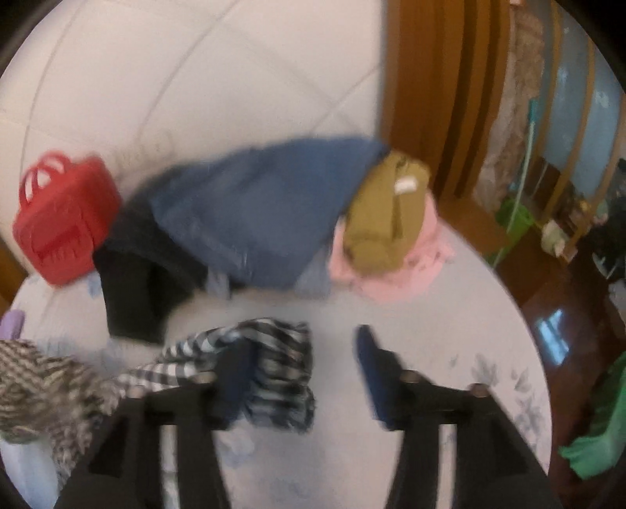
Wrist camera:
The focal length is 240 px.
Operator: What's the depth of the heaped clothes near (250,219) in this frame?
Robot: 34.2 cm
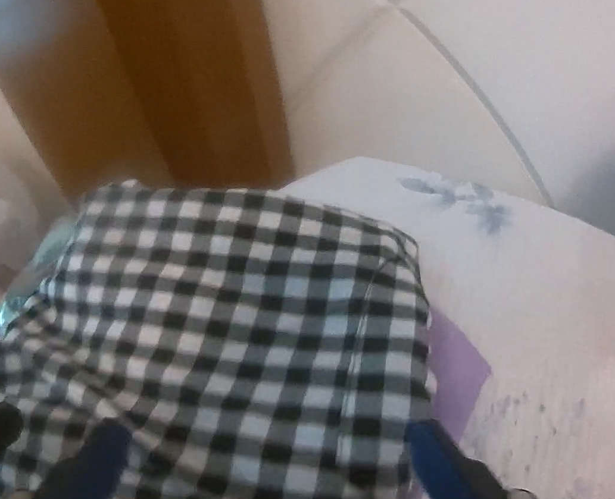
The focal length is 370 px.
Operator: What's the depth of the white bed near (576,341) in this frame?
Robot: 21.3 cm
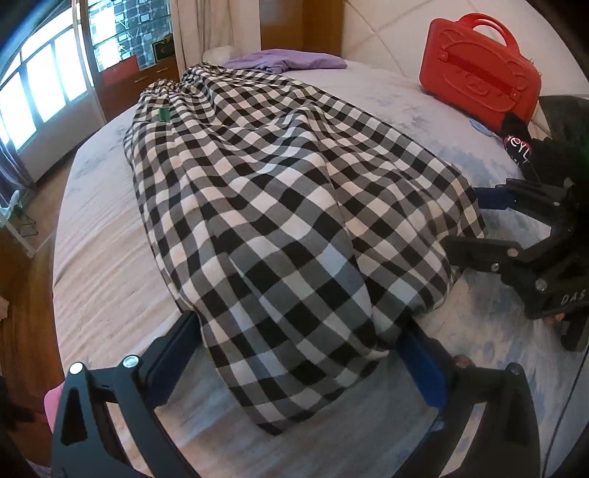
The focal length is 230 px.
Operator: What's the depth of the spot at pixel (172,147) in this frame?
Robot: 12.9 cm
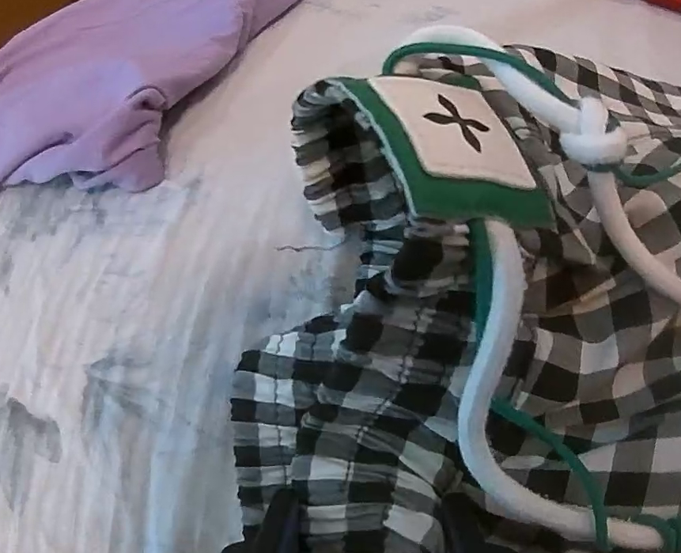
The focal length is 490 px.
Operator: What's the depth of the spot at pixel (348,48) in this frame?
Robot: 25.0 cm
